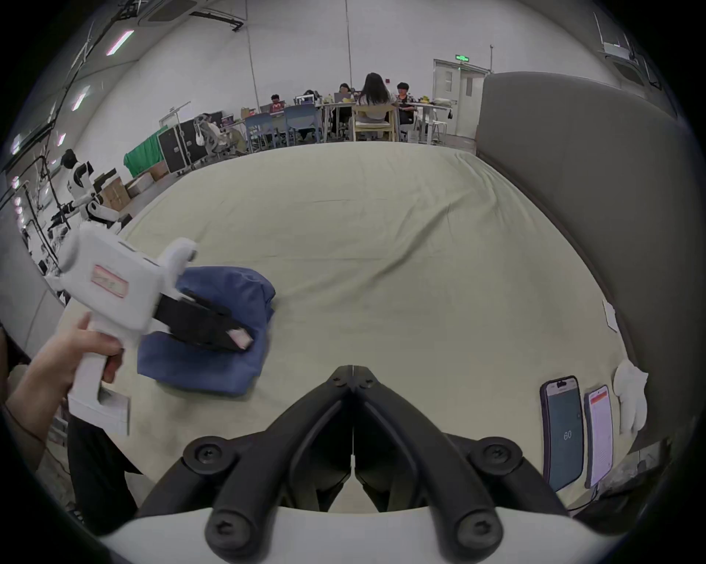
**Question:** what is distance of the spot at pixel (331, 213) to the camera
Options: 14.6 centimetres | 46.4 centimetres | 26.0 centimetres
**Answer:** 46.4 centimetres

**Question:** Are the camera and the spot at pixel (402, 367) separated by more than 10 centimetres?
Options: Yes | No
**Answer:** Yes

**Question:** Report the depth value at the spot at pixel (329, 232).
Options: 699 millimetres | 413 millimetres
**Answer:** 413 millimetres

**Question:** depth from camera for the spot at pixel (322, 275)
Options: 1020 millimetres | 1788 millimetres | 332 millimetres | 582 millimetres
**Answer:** 332 millimetres

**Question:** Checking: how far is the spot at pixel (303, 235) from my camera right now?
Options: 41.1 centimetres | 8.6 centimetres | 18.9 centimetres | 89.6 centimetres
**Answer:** 41.1 centimetres

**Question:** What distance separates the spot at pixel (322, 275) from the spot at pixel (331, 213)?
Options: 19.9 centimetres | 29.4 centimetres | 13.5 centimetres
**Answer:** 19.9 centimetres

